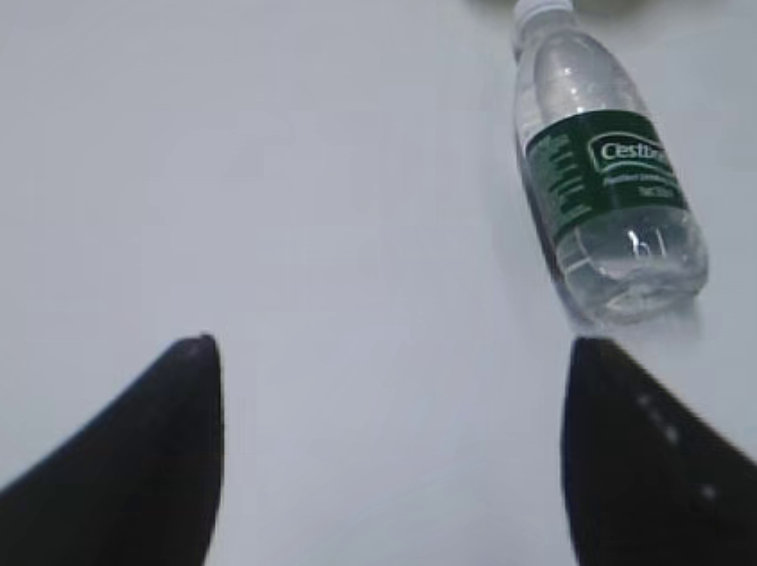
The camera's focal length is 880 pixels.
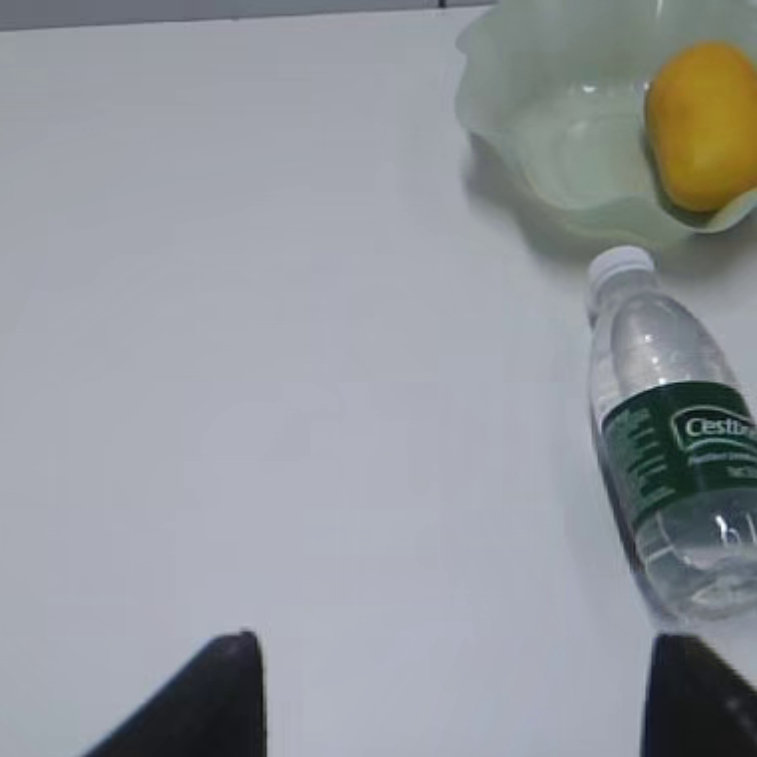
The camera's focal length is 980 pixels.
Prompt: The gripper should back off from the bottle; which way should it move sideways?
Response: left

